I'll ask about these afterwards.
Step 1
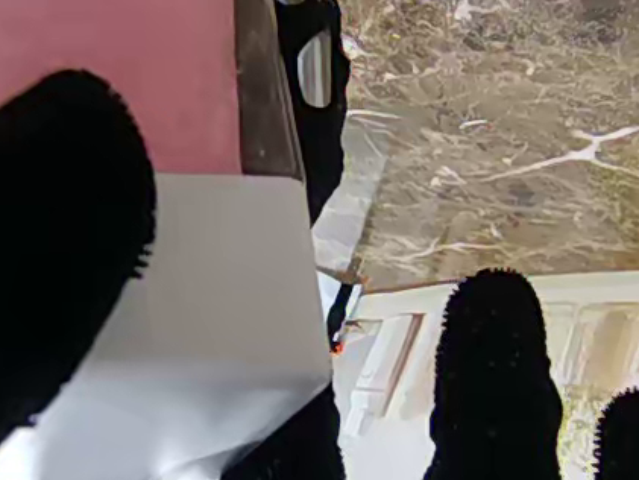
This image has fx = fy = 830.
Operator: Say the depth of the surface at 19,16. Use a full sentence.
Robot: From the lens, the surface at 19,16 is about 11.4 centimetres away.
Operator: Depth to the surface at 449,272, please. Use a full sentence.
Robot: The surface at 449,272 appears at a camera distance of 88.1 centimetres.
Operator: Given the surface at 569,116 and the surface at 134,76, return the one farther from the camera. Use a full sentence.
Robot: Of the two, the surface at 569,116 and the surface at 134,76, the farther is the surface at 569,116.
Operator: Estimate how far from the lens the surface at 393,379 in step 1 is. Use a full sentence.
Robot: The surface at 393,379 in step 1 appears at a camera distance of 107.6 centimetres.
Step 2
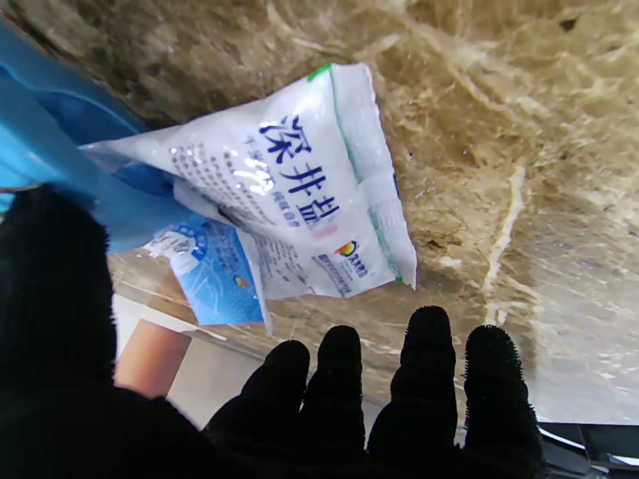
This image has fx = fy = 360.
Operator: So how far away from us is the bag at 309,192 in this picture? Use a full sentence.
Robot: The estimated depth of the bag at 309,192 from the camera is 11.9 centimetres.
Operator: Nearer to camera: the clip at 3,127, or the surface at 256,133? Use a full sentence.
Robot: Of the clip at 3,127 and the surface at 256,133, the shallower in depth is the clip at 3,127.
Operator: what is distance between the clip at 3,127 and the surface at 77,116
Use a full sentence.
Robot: The estimated distance from the surface at 77,116 to the clip at 3,127 is 3.2 centimetres.
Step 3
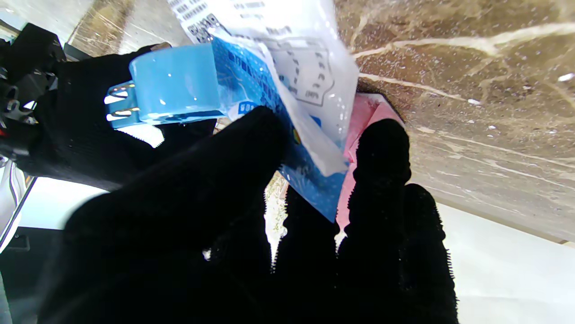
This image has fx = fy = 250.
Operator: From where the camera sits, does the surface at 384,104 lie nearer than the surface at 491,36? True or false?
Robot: False.
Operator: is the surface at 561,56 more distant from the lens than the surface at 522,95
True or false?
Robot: False.
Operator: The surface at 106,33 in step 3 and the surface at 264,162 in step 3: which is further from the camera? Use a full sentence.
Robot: For the surface at 106,33 in step 3 versus the surface at 264,162 in step 3, the deeper object is the surface at 106,33 in step 3.
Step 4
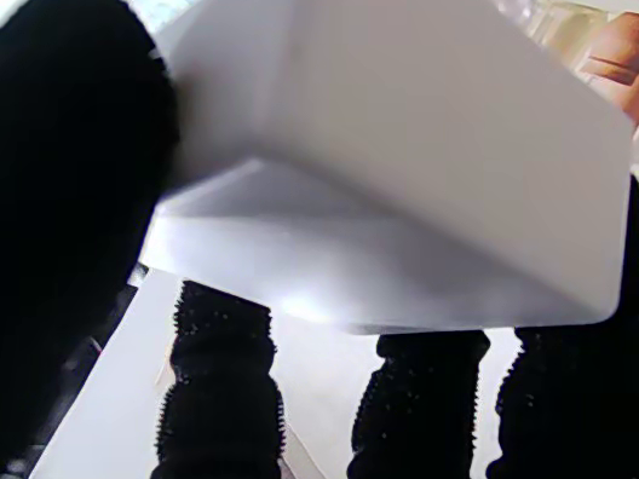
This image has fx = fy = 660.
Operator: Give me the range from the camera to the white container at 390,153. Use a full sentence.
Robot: The white container at 390,153 appears at a camera distance of 7.8 centimetres.
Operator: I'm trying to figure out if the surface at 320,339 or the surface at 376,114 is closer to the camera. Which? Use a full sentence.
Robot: Of the surface at 376,114 and the surface at 320,339, the one nearer the lens is the surface at 376,114.
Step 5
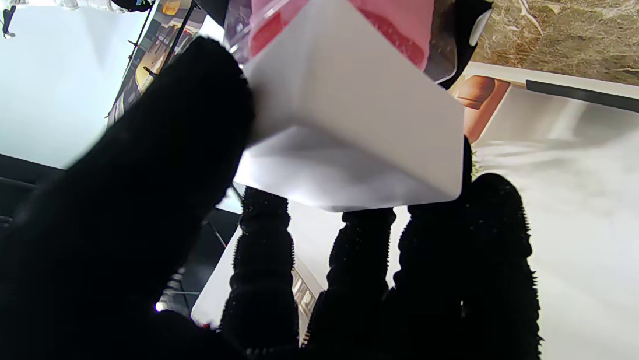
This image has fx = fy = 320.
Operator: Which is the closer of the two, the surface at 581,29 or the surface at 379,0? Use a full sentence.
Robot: Between the surface at 581,29 and the surface at 379,0, the one closer to the camera is the surface at 379,0.
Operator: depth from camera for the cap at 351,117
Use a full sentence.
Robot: The distance between the lens and the cap at 351,117 is 7.7 centimetres.
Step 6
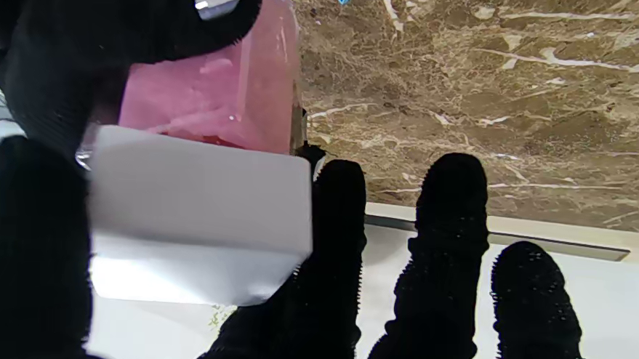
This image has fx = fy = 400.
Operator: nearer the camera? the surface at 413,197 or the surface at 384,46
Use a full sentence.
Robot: Of the surface at 413,197 and the surface at 384,46, the lower depth value goes to the surface at 384,46.
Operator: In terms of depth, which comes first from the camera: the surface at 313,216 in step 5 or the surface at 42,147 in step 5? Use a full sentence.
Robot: For the surface at 313,216 in step 5 versus the surface at 42,147 in step 5, closer to the camera is the surface at 313,216 in step 5.
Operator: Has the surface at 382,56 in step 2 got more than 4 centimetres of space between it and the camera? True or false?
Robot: True.
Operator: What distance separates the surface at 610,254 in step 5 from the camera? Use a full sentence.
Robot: From the lens, the surface at 610,254 in step 5 is about 46.1 centimetres away.
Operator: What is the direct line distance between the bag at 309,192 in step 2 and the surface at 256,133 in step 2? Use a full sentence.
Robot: In the real scene, the bag at 309,192 in step 2 and the surface at 256,133 in step 2 are separated by 2.6 centimetres, point to point.
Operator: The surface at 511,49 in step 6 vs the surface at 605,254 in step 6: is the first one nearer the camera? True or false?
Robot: True.
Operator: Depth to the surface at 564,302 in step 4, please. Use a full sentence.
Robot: Relative to the camera, the surface at 564,302 in step 4 sits at a depth of 9.5 centimetres.
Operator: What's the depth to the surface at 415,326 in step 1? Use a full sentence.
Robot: The camera sees the surface at 415,326 in step 1 at a depth of 109.4 centimetres.
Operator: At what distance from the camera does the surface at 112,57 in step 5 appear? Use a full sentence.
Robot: The estimated depth of the surface at 112,57 in step 5 from the camera is 304.9 centimetres.
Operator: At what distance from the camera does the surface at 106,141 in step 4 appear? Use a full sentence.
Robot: The distance between the lens and the surface at 106,141 in step 4 is 7.3 centimetres.
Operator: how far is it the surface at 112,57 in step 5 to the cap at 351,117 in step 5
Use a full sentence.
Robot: The distance from the surface at 112,57 in step 5 to the cap at 351,117 in step 5 is 374.6 centimetres.
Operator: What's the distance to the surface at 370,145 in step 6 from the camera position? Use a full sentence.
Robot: From the lens, the surface at 370,145 in step 6 is about 52.1 centimetres away.
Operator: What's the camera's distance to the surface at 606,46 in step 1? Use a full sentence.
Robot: The scene depth at the surface at 606,46 in step 1 is 42.2 centimetres.
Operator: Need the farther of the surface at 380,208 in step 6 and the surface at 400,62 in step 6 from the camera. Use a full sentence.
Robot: Of the surface at 380,208 in step 6 and the surface at 400,62 in step 6, the camera is farther from the surface at 380,208 in step 6.
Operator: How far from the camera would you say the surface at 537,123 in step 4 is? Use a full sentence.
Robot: The surface at 537,123 in step 4 is at a depth of 9.3 centimetres.
